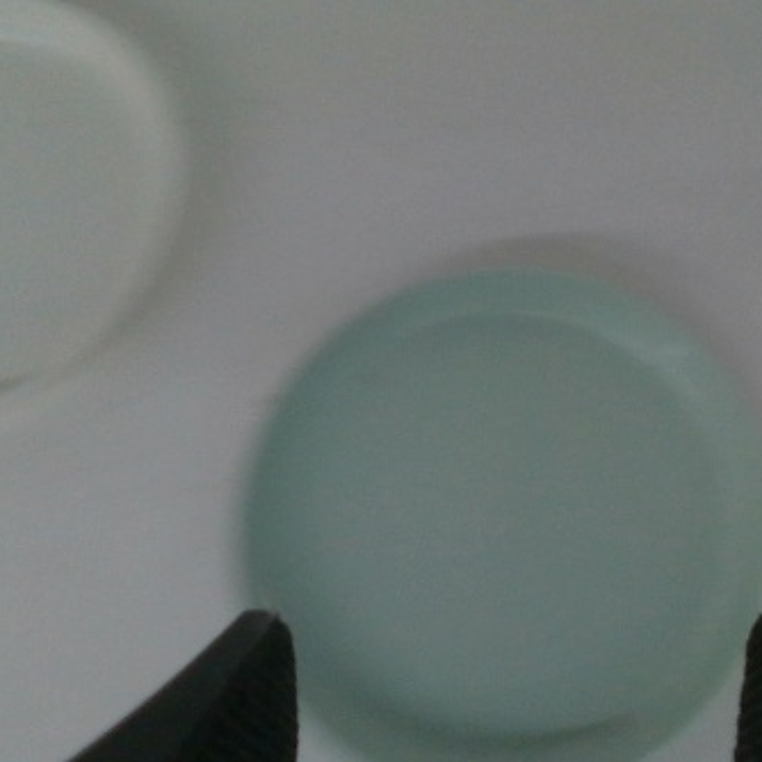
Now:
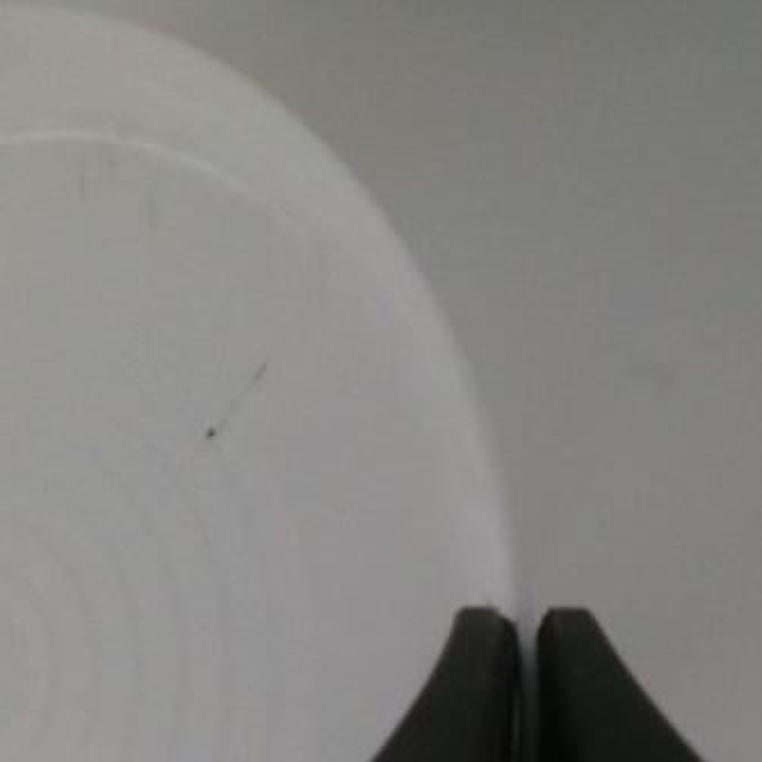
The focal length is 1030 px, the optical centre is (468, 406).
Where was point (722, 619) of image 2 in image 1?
[198, 255]
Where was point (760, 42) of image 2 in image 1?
out of view
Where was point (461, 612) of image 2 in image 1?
on the gripper
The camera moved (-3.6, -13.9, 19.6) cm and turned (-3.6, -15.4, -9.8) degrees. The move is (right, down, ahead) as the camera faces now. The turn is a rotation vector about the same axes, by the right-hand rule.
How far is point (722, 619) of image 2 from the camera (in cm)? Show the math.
Match in image 1: (198, 255)
Lens distortion: small
Corrected for the turn = (198, 255) rotated by (3.6, 15.4, 9.8) degrees = (512, 174)
Disparity in y = 174 - 619 = -445 px
Pixels from centre = 174 - 406 = -232 px
Depth = (focal length · move down - pixels from centre · move ahead) / disparity = (1030 · (-13.9) - (-232) · 19.6) / (-445) = (-14317 - (-4547.2)) / (-445) = -9769.8 / (-445) = 22.0 cm
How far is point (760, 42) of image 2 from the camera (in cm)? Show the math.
Match in image 1: out of view, so can't triangulate
Depth ≈ 25.2 cm
